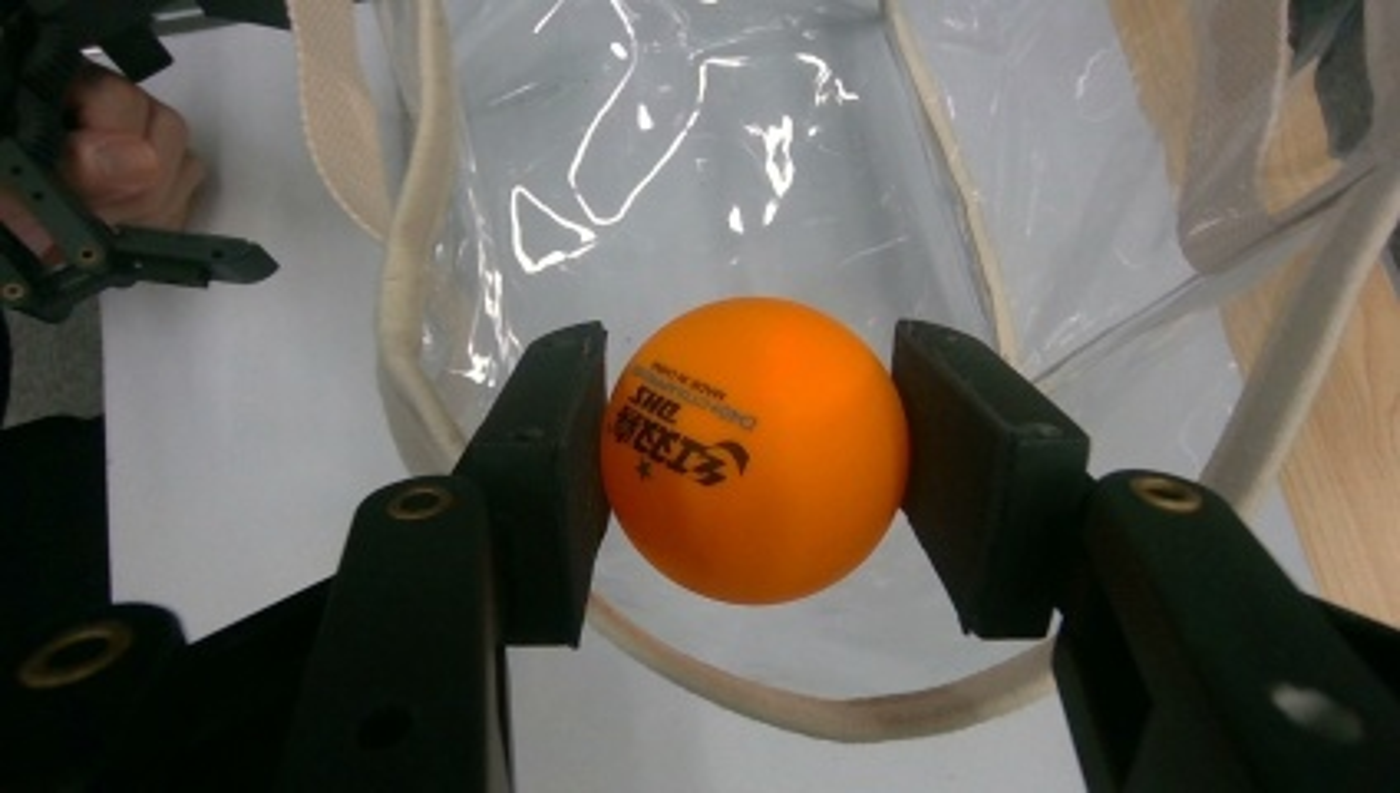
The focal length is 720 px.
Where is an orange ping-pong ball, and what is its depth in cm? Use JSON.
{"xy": [754, 451], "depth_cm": 8.7}
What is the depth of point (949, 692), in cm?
9.6
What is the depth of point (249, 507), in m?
0.307
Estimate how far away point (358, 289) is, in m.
0.326
